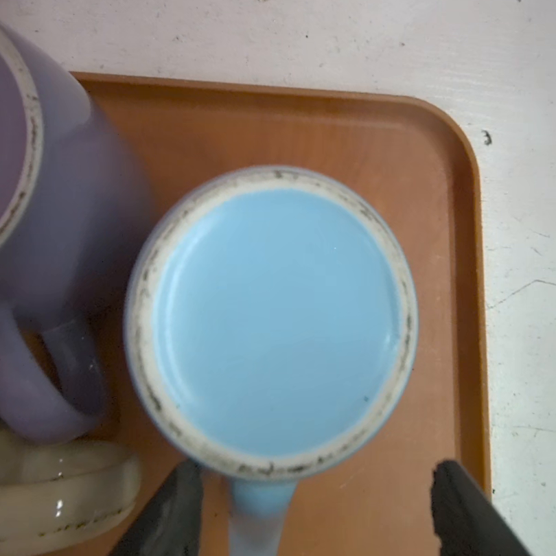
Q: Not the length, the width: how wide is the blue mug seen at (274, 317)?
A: It measures about 5.7 cm.
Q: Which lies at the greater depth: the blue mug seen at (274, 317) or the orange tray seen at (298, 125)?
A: The orange tray is the farther one.
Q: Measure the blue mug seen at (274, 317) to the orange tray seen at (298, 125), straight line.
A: Estimated: 12.5 cm.
